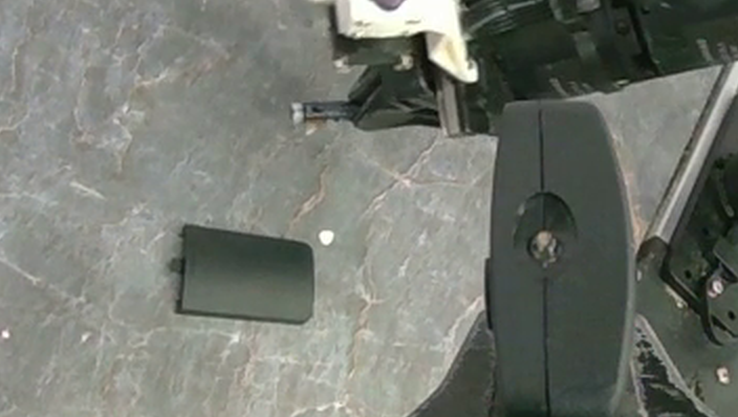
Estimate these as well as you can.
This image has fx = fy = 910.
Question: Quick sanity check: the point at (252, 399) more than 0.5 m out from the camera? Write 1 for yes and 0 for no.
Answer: 0

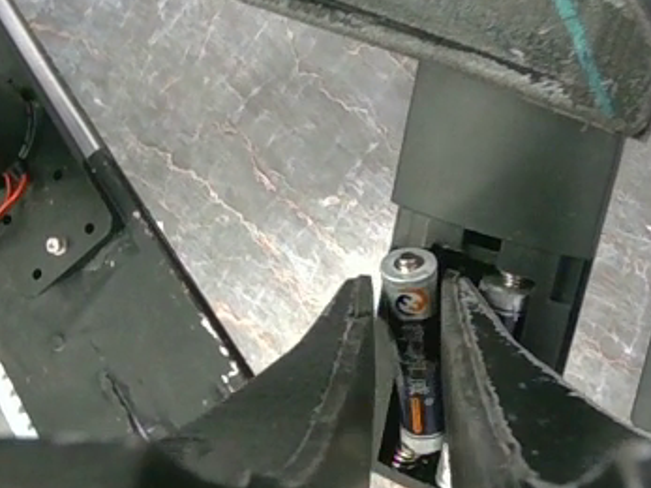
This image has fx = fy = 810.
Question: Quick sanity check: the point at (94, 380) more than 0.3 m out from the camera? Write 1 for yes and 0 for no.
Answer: 1

